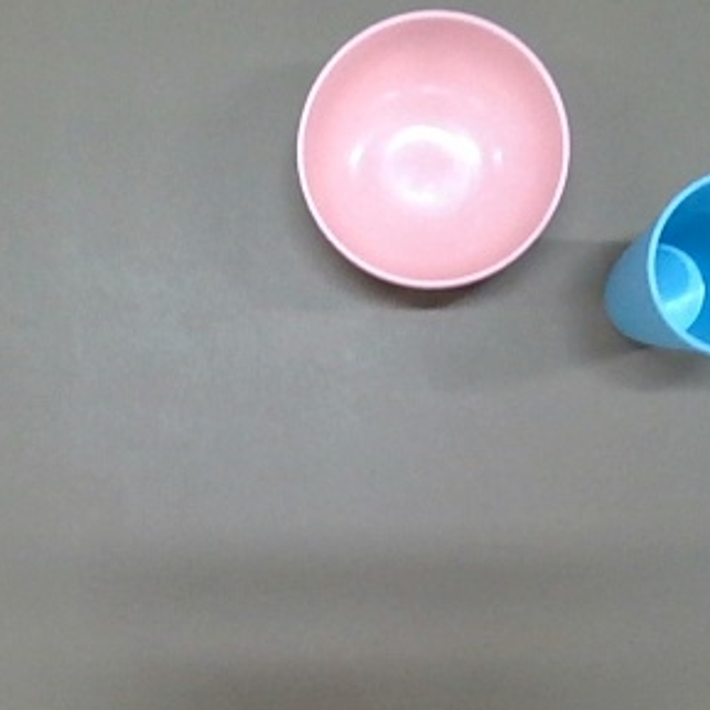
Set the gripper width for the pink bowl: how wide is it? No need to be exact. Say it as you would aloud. thirteen centimetres
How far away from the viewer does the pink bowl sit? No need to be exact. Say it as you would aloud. fifty-one centimetres
